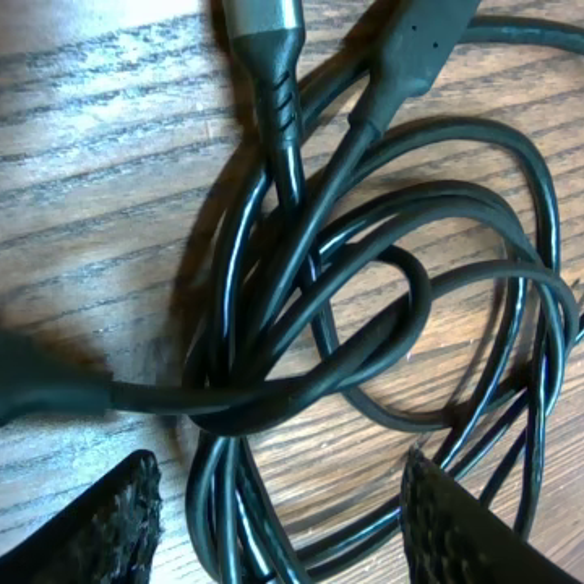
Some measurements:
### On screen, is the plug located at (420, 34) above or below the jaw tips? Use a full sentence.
The plug located at (420, 34) appears above the jaw tips in the image.

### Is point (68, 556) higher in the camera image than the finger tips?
No.

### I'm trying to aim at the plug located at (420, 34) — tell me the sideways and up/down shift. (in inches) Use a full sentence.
Relative to where the gripper currently aims, the plug located at (420, 34) lies 1.0 inches right and 2.9 inches up.

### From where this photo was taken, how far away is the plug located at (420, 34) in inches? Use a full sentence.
In this image, the depth of the plug located at (420, 34) is roughly 3.7 inches.

